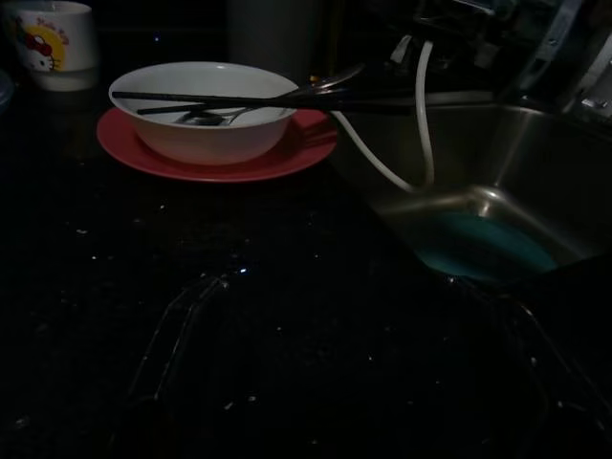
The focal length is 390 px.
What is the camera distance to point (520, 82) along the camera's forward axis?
671 mm

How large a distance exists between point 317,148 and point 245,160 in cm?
7.1

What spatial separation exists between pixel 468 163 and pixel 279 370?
0.613 metres

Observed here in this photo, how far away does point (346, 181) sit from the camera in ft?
1.110

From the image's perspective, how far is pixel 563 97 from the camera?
25.76 inches

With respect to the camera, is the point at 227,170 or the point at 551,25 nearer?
the point at 227,170

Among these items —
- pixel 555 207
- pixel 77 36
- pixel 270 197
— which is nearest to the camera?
pixel 270 197

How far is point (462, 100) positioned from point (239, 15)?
37.0cm

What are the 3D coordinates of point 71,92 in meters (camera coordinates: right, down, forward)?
(-0.263, -0.152, 0.434)

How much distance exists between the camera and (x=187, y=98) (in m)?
0.303

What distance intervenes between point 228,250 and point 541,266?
0.457m

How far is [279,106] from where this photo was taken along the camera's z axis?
314mm

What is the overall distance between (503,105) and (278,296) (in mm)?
595

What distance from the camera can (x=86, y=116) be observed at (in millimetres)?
391

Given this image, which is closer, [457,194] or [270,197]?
[270,197]

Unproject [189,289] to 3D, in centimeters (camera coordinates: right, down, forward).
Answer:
(-2.9, 1.5, 9.6)

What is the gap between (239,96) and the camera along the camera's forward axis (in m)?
0.374

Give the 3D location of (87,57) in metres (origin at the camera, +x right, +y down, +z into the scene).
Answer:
(-0.241, -0.188, 0.428)

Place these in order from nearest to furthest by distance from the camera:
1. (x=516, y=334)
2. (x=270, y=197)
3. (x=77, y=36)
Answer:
(x=516, y=334) → (x=270, y=197) → (x=77, y=36)

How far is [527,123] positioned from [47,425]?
0.740 m

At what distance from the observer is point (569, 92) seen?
647mm

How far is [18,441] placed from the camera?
0.148 meters
